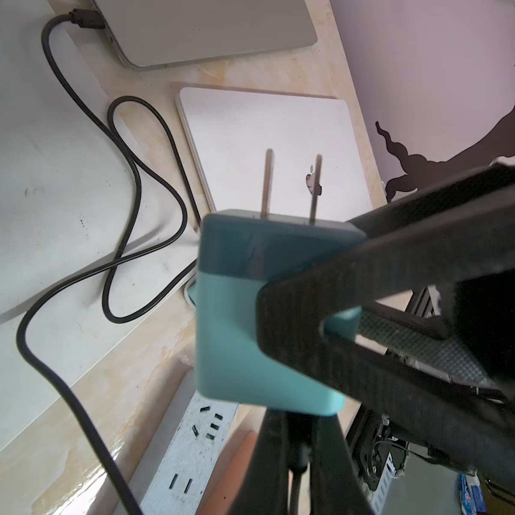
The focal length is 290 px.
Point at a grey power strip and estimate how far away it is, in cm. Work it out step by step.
Position in the image: (169, 480)
Endpoints: (154, 434), (214, 465)
Span in the image = √((214 − 154)² + (465 − 434)²) = 68 px
Actual span ≈ 4.8 cm
Depth = focal length × actual span / span in the image = 290 × 4.8 / 68 = 20.5 cm
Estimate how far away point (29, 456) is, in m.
0.16
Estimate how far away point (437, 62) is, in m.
0.52
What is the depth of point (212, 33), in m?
0.27
